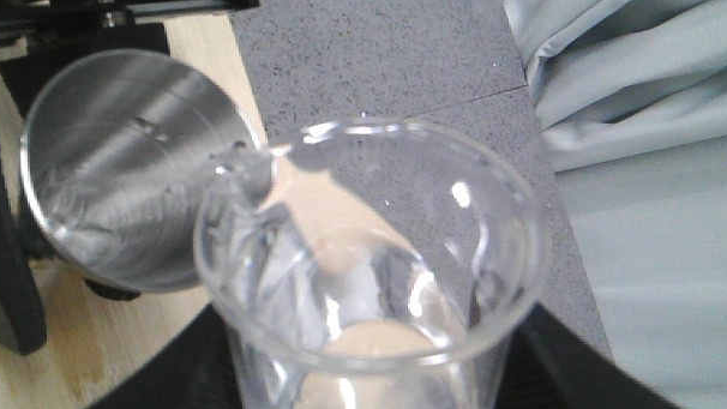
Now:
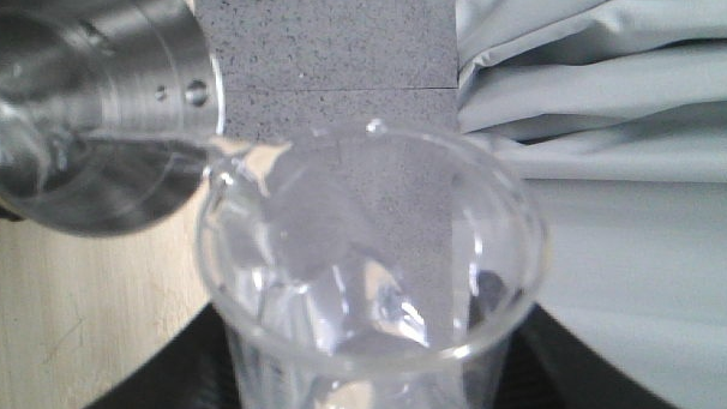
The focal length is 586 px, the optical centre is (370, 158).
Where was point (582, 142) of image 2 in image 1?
[672, 106]
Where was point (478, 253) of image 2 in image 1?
moved
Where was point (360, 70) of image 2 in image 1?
[420, 94]
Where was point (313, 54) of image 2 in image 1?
[370, 92]
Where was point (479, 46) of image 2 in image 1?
[538, 38]
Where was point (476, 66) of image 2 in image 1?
[541, 59]
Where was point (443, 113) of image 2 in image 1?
[518, 113]
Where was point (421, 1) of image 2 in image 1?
[467, 13]
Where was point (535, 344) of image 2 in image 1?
on the gripper
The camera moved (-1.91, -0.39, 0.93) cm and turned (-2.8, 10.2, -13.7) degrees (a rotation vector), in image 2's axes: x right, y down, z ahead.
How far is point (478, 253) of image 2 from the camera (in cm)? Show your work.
Match in image 1: it moved, so can't triangulate
Depth ≈ 12.0 cm
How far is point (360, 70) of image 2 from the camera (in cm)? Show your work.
Match in image 1: (420, 94)
Lens distortion: small
Corrected for the turn = (420, 94) rotated by (2.8, -10.2, 13.7) degrees = (334, 66)
Disparity in x = 334 − 360 = -26 px
Pixels from centre = 334 − 370 = -36 px
Depth = (focal length × move right − pixels from centre × move ahead) / disparity = (586 × (-1.91) − (-36) × 0.93) / (-26) = (-1119.26 − (-33.48)) / (-26) = -1085.78 / (-26) = 41.8 cm
